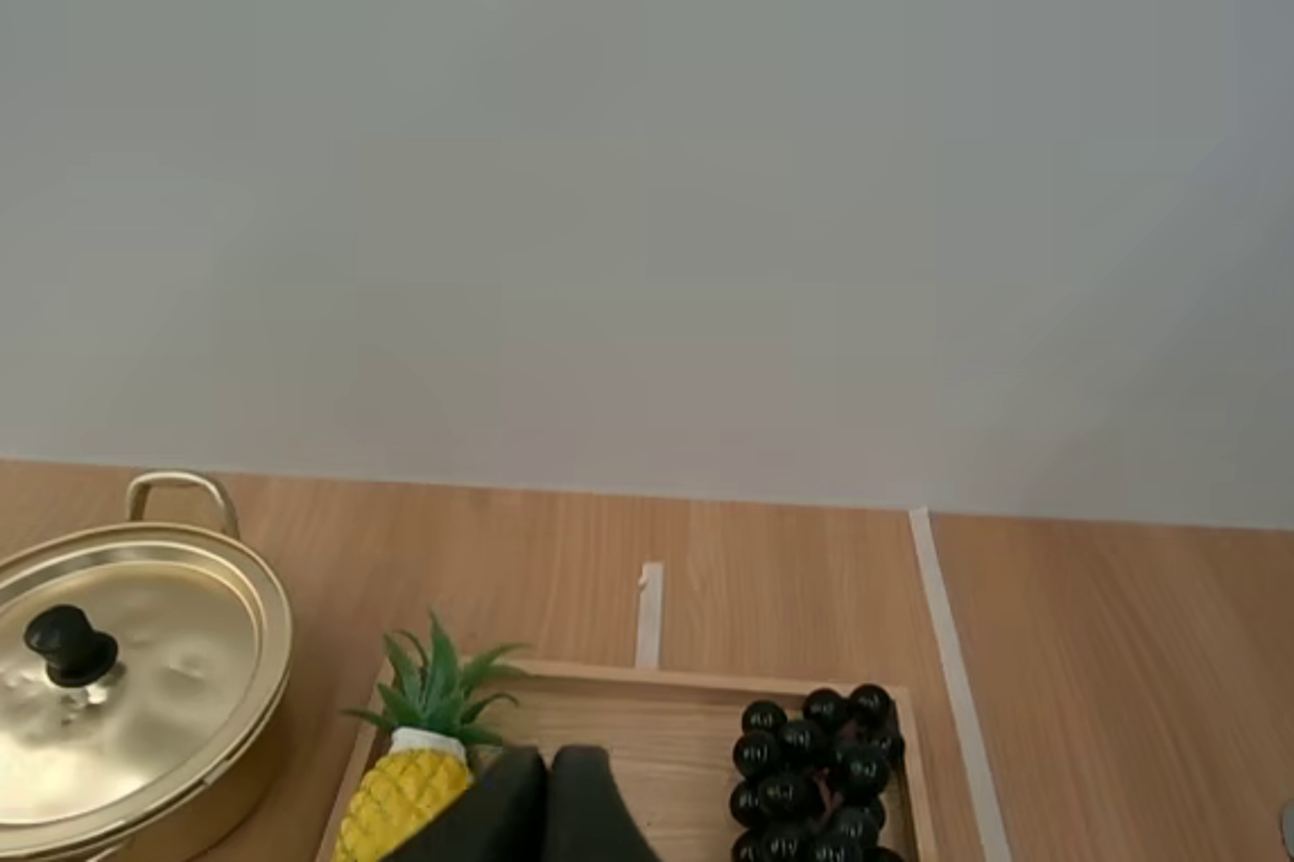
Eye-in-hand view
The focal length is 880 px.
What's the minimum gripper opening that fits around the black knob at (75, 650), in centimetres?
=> 2.3 cm
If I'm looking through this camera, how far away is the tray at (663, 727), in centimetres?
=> 42.7 cm
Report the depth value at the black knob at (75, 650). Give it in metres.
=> 0.348 m
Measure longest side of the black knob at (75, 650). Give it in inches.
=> 1.3 in
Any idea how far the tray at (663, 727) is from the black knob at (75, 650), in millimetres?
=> 253 mm
